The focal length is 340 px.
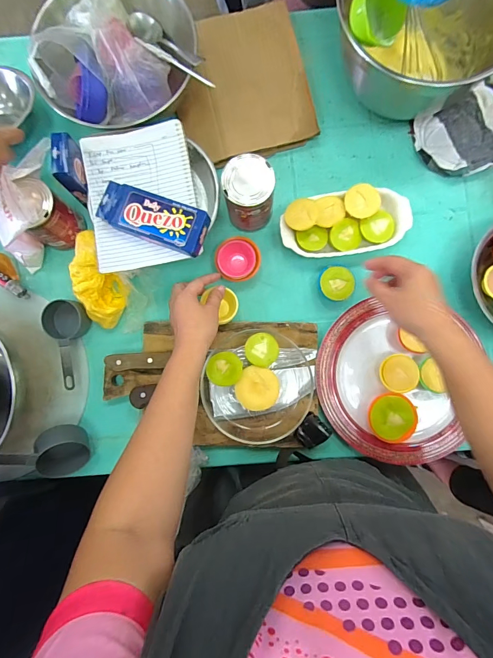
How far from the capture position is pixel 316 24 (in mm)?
597

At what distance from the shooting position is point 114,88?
505mm

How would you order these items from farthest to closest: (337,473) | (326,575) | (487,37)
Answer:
(487,37), (337,473), (326,575)

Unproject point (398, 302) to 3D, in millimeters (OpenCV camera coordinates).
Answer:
(176, -30, 391)

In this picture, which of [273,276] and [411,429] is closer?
[411,429]

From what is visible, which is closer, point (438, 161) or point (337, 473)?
point (337, 473)

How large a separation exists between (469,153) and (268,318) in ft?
1.36

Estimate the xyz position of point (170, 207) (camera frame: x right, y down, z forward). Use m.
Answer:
(-0.103, -0.163, 0.457)

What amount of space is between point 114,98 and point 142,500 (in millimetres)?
557

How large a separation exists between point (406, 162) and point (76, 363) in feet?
2.06

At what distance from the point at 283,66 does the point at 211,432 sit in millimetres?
606

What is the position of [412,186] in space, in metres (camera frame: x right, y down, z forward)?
(0.272, -0.234, 0.557)

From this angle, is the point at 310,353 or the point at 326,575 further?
the point at 310,353

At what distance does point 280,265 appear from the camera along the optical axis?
0.56m

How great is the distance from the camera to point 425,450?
50.1 cm

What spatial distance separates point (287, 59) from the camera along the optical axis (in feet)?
1.85

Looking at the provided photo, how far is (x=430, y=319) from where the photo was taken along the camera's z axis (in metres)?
0.36

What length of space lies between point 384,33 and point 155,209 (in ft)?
1.26

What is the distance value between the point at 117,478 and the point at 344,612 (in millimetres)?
237

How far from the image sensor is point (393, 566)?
208 mm

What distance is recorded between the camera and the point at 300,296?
551 millimetres

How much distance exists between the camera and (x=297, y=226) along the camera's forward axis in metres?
0.52

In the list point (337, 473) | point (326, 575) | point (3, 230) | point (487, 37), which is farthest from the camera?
point (487, 37)
